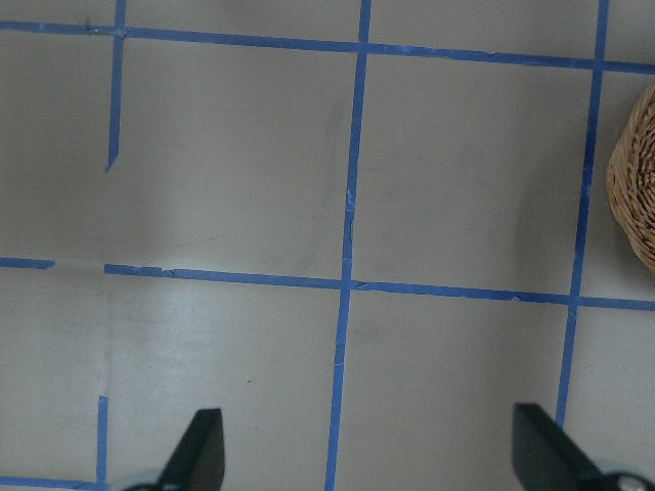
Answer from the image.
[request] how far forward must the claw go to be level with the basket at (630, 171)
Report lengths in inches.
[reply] Close to 10.2 in.
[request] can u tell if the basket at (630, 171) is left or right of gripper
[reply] Right, as far as I can tell.
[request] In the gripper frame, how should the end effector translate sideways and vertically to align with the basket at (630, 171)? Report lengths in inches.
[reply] It's 9.7 in right and 3.7 in up.
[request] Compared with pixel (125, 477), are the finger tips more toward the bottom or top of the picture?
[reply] The finger tips are closer to the top edge than pixel (125, 477).
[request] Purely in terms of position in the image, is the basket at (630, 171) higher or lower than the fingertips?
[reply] In the image, the basket at (630, 171) appears higher than the fingertips.
